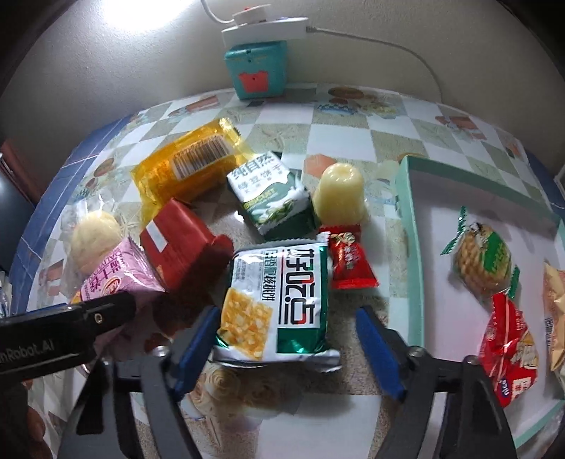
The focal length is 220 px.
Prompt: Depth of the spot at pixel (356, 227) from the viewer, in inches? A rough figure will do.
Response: 5 inches

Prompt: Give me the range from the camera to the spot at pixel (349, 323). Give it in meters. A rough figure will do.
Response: 0.12 meters

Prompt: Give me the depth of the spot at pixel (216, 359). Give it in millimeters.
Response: 94 millimeters

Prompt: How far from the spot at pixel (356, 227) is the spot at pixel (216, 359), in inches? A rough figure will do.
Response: 5 inches

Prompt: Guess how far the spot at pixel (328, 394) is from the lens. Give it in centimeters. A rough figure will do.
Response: 10 centimeters

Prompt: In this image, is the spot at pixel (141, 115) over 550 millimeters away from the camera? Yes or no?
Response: no

